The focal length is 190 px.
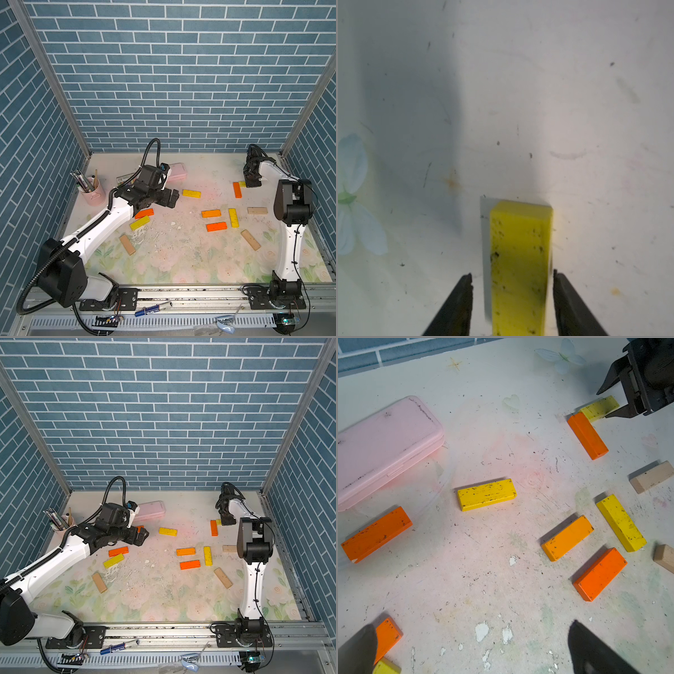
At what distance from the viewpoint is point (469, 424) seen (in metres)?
0.346

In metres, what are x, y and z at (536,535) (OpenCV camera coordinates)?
(0.045, 0.045, 0.316)

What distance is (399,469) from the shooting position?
269 millimetres

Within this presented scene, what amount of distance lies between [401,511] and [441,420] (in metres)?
0.169

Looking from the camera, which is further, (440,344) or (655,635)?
(440,344)

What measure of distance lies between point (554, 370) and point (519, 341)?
10.0 cm

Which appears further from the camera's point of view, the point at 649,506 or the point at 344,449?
the point at 649,506

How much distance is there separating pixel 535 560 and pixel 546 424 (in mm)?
240

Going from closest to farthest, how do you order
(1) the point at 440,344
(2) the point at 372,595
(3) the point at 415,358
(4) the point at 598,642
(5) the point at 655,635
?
(4) the point at 598,642 → (2) the point at 372,595 → (5) the point at 655,635 → (3) the point at 415,358 → (1) the point at 440,344

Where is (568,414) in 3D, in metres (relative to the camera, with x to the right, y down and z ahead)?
(0.117, -0.167, 0.419)

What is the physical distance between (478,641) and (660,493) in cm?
40.8

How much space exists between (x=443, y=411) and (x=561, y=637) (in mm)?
382

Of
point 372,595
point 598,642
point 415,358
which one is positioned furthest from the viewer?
point 415,358

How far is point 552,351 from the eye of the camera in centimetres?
46.7

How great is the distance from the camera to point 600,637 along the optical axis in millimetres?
298

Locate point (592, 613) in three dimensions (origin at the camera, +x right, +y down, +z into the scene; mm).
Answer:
(123, 148, 305)

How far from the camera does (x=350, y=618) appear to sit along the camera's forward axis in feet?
0.678

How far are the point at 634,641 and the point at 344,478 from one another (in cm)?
46.1

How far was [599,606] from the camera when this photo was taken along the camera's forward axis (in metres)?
0.312

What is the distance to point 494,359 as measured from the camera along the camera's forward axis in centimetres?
41.4

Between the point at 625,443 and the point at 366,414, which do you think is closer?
the point at 366,414

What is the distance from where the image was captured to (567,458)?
382 mm

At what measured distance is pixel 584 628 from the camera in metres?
0.090
